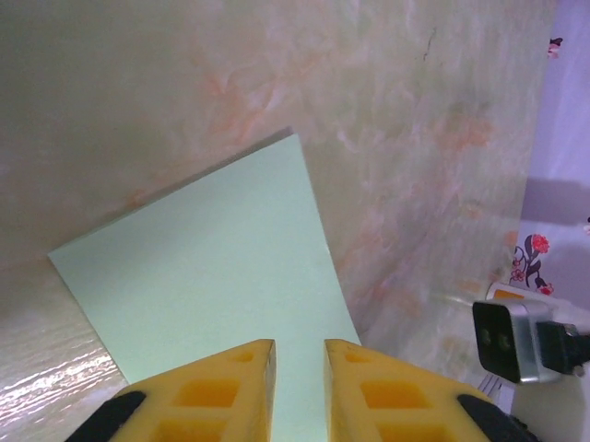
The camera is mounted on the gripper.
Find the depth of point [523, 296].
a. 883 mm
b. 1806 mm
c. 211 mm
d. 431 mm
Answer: d. 431 mm
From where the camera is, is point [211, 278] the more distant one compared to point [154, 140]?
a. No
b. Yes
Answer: b. Yes
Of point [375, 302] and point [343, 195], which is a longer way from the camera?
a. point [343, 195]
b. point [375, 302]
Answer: b. point [375, 302]
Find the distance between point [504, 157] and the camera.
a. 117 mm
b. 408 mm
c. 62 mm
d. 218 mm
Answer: b. 408 mm
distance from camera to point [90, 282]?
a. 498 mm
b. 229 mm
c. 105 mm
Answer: c. 105 mm
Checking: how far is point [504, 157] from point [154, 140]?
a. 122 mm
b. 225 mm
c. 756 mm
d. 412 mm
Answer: d. 412 mm
